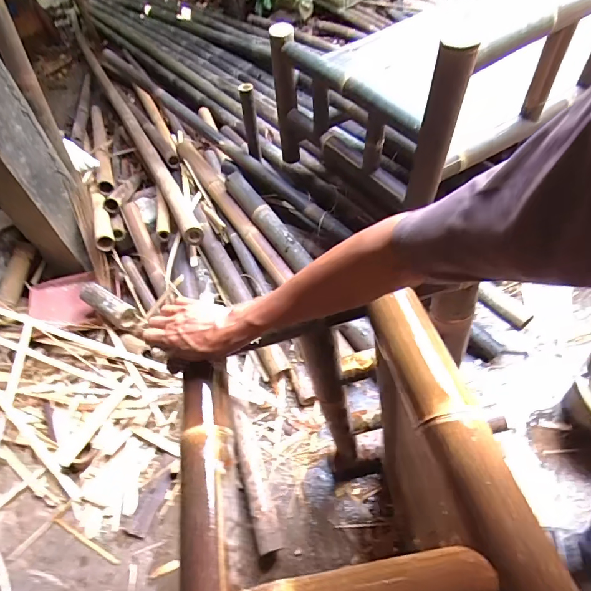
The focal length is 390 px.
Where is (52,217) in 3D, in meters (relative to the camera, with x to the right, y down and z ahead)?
(-0.947, -0.303, 1.464)

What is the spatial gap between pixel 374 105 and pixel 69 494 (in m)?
1.430

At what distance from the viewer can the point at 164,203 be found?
1.657 metres

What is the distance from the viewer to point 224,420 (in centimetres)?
112.2

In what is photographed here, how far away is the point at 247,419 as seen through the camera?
1.181m

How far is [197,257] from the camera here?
150.5 cm

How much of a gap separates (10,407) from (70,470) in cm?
34.7

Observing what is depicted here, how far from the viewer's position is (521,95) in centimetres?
107.5

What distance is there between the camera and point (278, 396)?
126.9cm

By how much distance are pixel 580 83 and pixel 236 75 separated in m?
1.934

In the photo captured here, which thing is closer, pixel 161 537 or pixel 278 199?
pixel 161 537

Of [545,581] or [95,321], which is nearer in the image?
[545,581]

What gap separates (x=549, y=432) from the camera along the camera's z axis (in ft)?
3.739

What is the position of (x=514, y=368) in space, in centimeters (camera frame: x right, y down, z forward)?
(70.6, 23.9, 127.8)

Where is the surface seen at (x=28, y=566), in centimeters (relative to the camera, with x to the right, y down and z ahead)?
(-74.1, 75.4, 100.6)

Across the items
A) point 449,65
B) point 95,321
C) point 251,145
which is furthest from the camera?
point 251,145

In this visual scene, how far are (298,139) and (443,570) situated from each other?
1.771 metres

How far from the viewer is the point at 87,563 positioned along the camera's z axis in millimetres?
1004

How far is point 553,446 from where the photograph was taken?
1.117 m

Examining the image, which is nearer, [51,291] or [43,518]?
[43,518]

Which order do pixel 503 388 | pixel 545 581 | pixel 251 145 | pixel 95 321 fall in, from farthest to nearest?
pixel 251 145 > pixel 95 321 > pixel 503 388 > pixel 545 581

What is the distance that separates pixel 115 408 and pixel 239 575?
1.010 meters

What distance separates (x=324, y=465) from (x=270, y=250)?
793 millimetres
